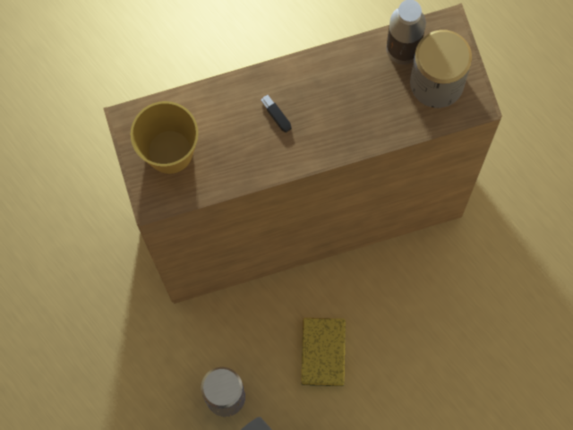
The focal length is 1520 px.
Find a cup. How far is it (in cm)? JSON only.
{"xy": [165, 136], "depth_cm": 206.4}
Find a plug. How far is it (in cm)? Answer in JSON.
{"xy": [277, 114], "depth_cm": 206.1}
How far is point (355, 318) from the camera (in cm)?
255.3
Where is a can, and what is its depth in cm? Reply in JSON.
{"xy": [440, 68], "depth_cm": 197.1}
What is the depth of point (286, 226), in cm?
228.1
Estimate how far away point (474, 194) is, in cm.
260.3
